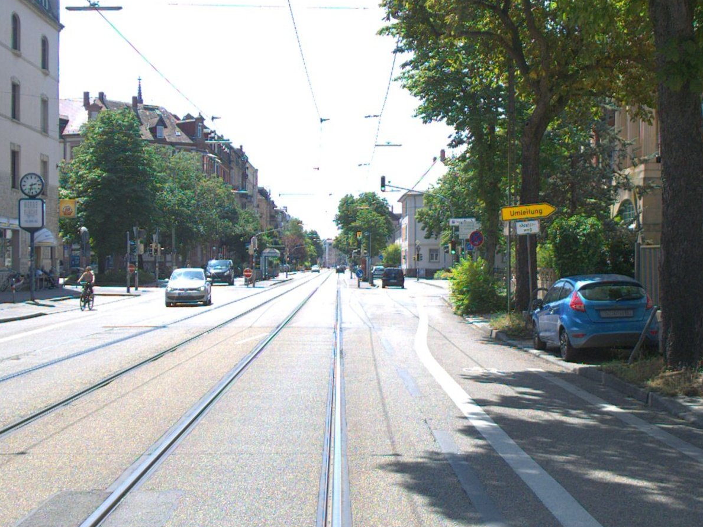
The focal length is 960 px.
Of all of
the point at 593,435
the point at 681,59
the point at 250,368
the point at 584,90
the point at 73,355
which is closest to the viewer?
the point at 593,435

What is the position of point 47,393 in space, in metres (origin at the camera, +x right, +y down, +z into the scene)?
(-3.59, 1.46, 11.27)

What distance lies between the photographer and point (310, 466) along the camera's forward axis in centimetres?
717

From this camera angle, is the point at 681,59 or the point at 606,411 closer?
the point at 606,411

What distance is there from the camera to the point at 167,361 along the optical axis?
48.9 feet

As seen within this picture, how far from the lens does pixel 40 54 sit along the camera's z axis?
180ft

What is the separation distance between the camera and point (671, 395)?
37.5ft

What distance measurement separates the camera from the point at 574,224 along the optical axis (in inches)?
1411

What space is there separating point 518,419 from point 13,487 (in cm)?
527

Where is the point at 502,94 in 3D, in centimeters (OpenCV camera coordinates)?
(497, -530, 3144)

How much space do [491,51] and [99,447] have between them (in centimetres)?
1911

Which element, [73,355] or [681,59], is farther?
[73,355]

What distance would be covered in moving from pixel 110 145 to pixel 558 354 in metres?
63.5

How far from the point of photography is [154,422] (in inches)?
362

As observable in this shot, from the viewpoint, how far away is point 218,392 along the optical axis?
37.4 ft

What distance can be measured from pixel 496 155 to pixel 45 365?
20609 mm

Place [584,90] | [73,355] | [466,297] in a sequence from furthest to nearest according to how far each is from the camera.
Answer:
1. [466,297]
2. [584,90]
3. [73,355]

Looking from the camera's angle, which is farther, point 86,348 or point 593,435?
point 86,348

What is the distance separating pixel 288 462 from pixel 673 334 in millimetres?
7433

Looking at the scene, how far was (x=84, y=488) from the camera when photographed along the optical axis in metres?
6.48

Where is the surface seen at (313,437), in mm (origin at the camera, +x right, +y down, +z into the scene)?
(-336, 1483, 8545)

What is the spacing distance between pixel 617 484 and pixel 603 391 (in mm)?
5766

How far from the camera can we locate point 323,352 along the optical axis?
54.9 ft
